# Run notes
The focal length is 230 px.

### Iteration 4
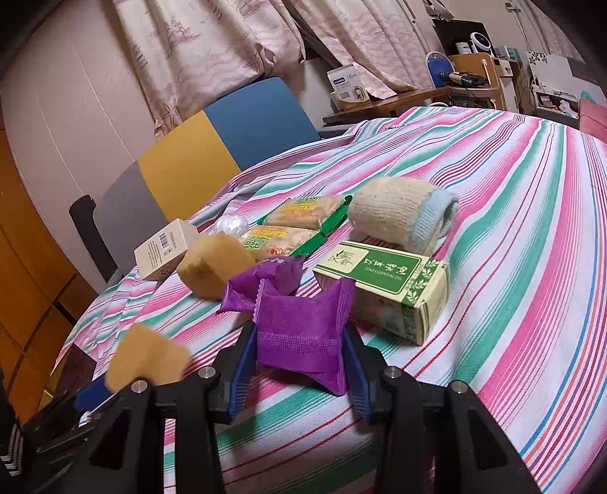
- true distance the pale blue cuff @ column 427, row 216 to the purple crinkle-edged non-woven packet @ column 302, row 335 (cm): 9.8

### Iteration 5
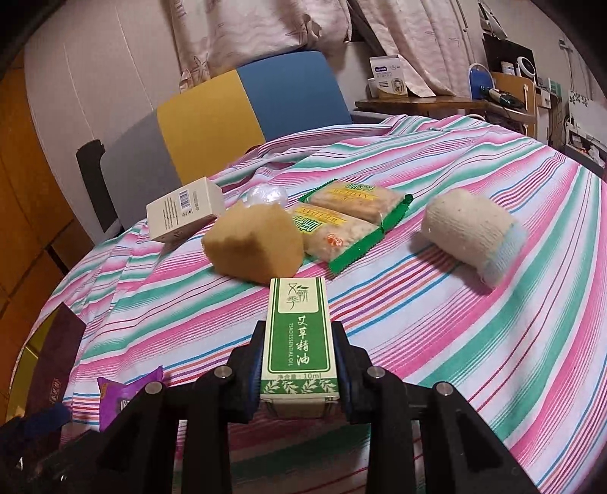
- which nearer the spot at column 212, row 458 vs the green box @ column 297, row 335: spot at column 212, row 458
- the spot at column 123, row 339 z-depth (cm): 17.6

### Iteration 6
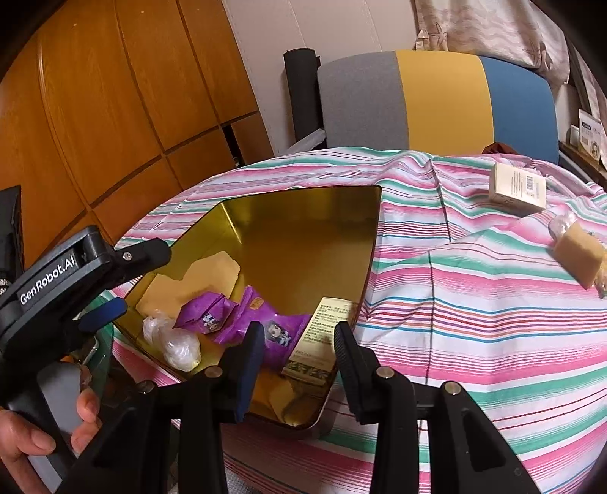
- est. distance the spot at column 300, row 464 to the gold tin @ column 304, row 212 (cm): 31.1
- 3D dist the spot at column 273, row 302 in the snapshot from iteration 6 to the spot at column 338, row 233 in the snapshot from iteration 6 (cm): 12.7
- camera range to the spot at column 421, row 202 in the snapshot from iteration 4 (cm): 12.3
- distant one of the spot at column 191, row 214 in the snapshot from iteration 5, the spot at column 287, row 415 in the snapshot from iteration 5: spot at column 191, row 214 in the snapshot from iteration 5
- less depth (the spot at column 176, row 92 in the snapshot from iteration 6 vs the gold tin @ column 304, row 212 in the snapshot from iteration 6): gold tin @ column 304, row 212 in the snapshot from iteration 6
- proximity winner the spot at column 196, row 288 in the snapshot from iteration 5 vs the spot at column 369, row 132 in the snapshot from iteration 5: spot at column 196, row 288 in the snapshot from iteration 5
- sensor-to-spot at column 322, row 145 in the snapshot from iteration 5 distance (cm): 44.5
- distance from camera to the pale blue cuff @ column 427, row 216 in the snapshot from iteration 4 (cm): 12.1
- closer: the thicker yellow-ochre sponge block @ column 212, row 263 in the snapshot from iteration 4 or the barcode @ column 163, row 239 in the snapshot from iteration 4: thicker yellow-ochre sponge block
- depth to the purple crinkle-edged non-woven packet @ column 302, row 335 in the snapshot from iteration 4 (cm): 10.0
